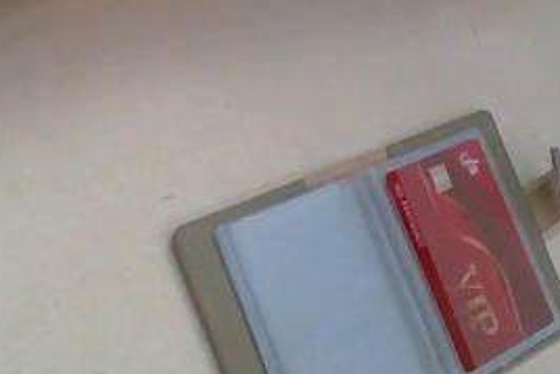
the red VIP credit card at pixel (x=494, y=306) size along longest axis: 85 mm
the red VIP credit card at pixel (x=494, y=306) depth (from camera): 337 mm
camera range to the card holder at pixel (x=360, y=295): 314 mm
